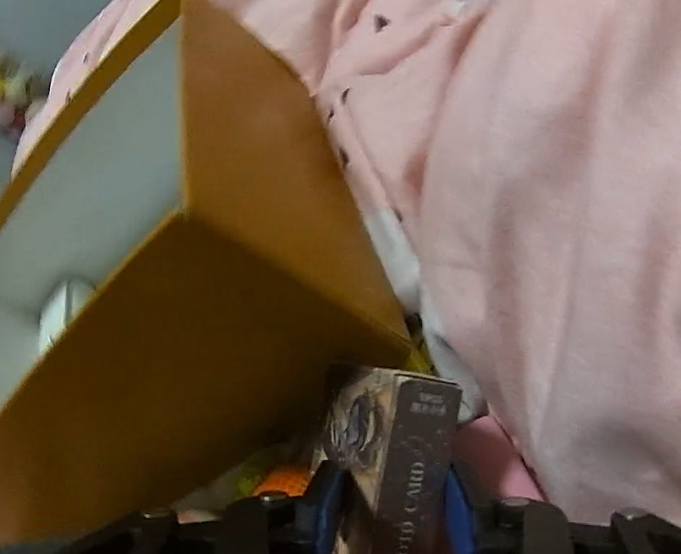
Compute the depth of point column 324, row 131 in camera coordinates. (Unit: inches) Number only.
11.8
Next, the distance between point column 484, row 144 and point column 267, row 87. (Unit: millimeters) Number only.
145
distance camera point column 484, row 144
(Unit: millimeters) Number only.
149
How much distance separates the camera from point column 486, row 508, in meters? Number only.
0.095
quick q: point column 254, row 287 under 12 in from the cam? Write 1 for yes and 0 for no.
1
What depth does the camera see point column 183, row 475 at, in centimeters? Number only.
23.0
